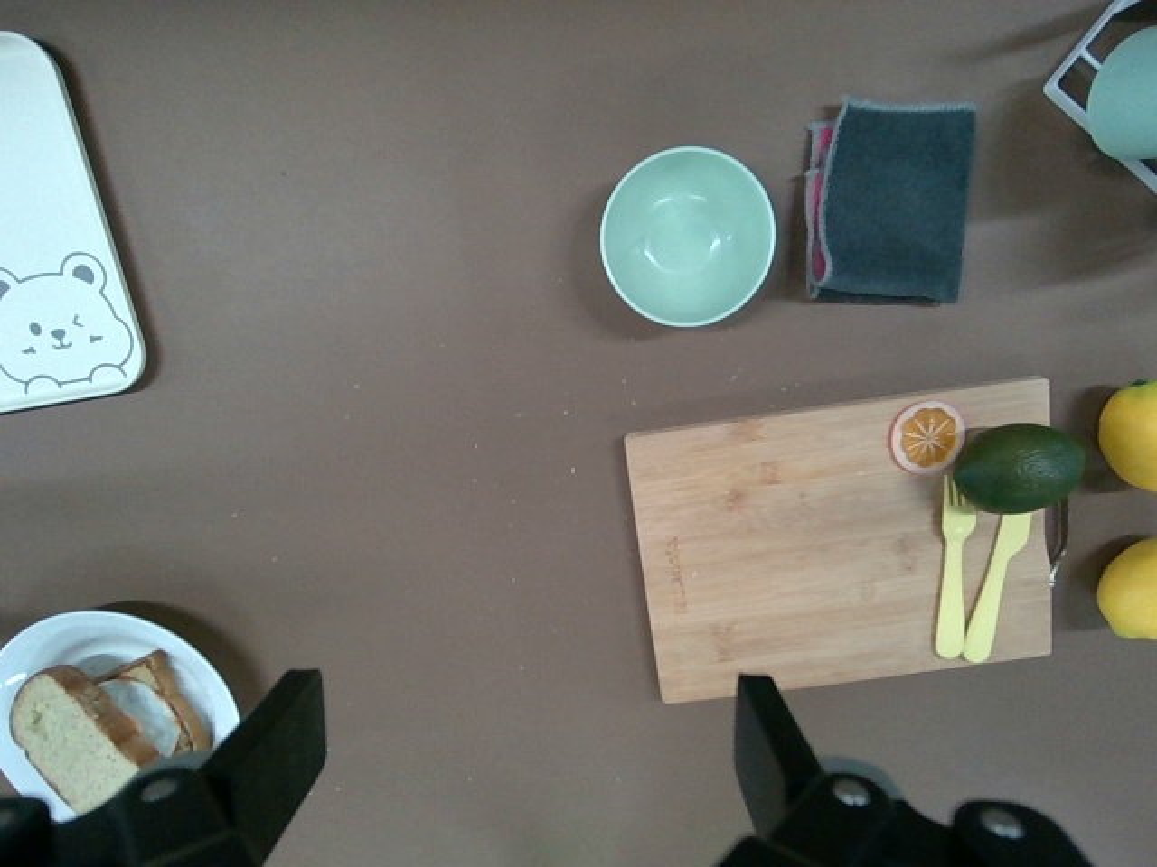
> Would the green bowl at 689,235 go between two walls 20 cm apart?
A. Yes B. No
A
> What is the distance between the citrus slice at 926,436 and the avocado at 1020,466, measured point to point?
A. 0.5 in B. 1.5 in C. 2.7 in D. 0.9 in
C
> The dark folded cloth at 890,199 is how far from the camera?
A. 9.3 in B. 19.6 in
B
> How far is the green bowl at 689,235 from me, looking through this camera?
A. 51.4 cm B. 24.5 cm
A
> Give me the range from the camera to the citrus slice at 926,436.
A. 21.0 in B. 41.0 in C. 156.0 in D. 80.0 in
A
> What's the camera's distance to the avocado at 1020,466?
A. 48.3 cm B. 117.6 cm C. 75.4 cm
A
